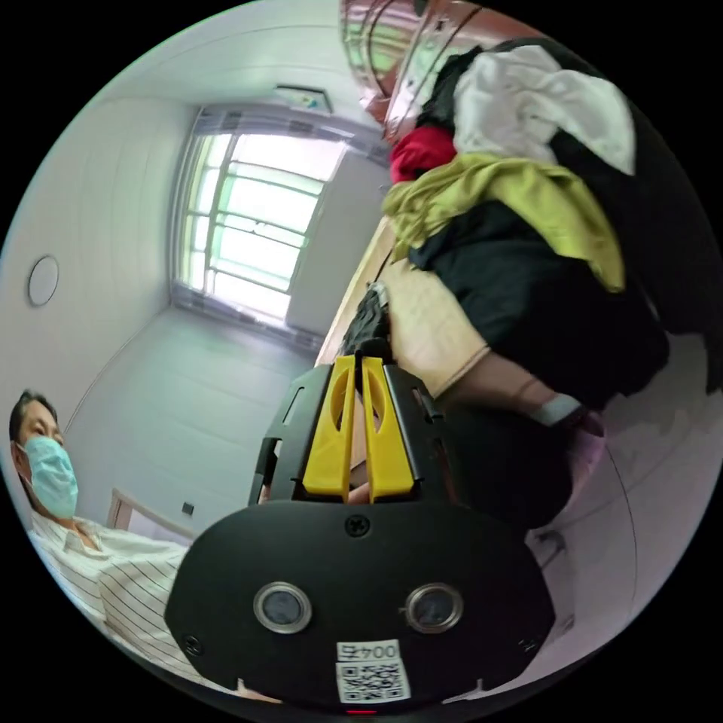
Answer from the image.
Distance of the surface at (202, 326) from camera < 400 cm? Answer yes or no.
Yes.
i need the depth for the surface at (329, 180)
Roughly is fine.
About 177 cm.
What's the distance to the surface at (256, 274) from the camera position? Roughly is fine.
About 270 cm.
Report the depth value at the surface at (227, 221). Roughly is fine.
About 207 cm.
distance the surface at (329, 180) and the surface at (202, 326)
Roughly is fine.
About 276 cm.
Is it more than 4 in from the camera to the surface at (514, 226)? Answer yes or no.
Yes.
